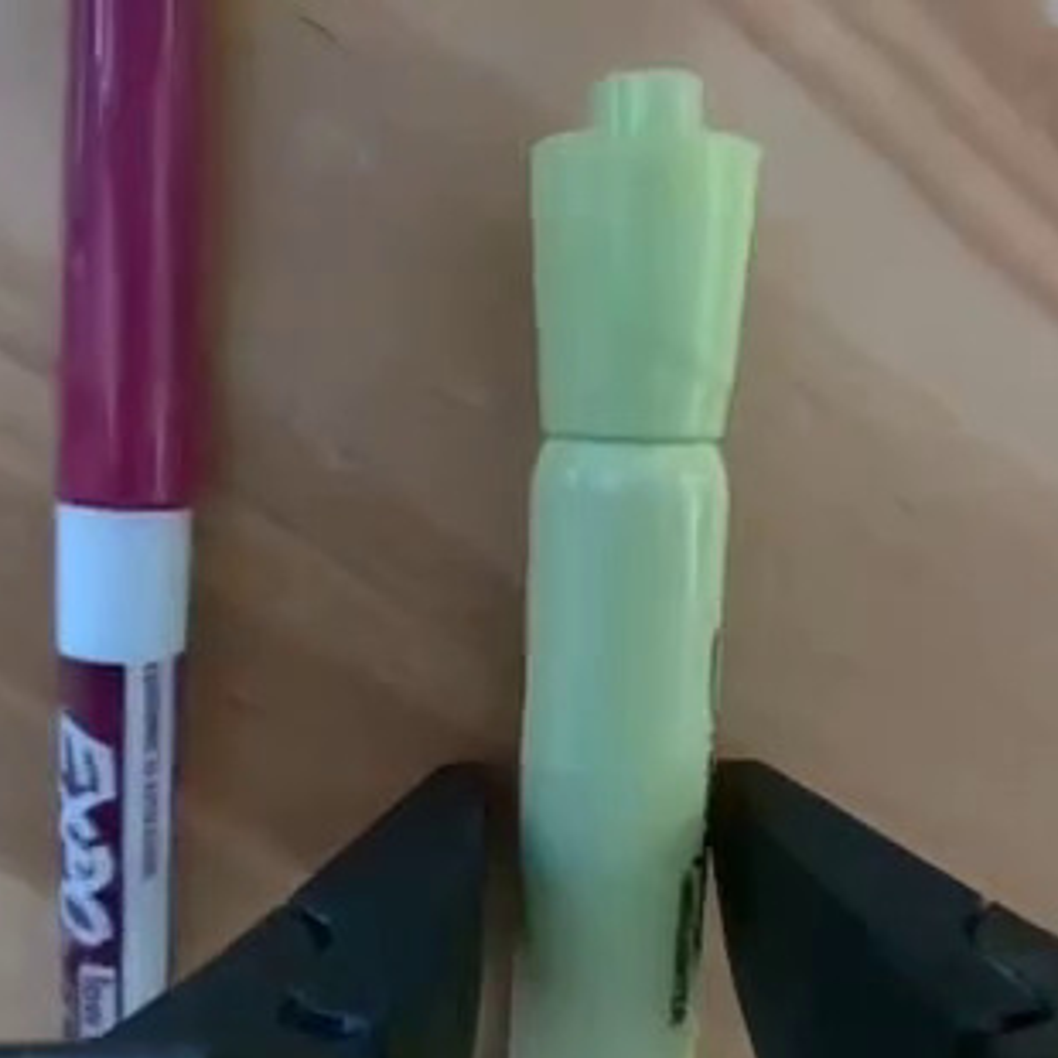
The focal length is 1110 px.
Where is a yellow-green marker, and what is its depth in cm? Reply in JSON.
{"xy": [639, 182], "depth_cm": 8.6}
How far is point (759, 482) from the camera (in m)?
0.11
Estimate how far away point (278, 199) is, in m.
0.10
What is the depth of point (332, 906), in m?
0.07
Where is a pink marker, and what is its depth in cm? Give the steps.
Position in the image: (131, 107)
Edge pixels: (56, 516), (189, 520)
Size in the image = sqrt((189 - 56)^2 + (520 - 516)^2) = 133 px
Actual size: about 1.1 cm
Distance from the camera = focal length * actual size / size in the image = 1110 * 1.1 / 133 = 9.2 cm
